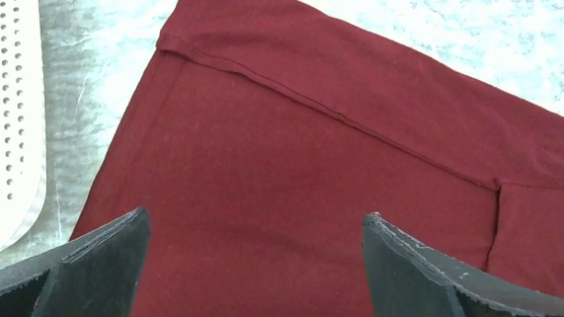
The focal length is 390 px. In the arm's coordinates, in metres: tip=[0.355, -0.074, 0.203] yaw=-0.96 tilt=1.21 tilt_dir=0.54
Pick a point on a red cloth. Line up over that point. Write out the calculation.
Red cloth: pixel (278, 123)
Going straight down, the gripper lands at: (219, 266)
Gap right in the image ~ 0.046 m
Gap up in the image ~ 0.132 m
Image right, in the arm's axes = (cos(yaw), sin(yaw)) = (cos(-0.96), sin(-0.96)) = (0.574, -0.819)
Image up, in the arm's axes = (-sin(yaw), cos(yaw)) = (0.819, 0.574)
Move = gap right * image right + gap up * image up = 0.046 * (0.574, -0.819) + 0.132 * (0.819, 0.574) = (0.135, 0.038) m
Target = tip + move = (0.355, -0.074) + (0.135, 0.038) = (0.490, -0.036) m
Length of the move = sqrt(0.135**2 + 0.038**2) = 0.140 m
Lined up to begin with (within 0.02 m)? 0.140 >= 0.02, so no
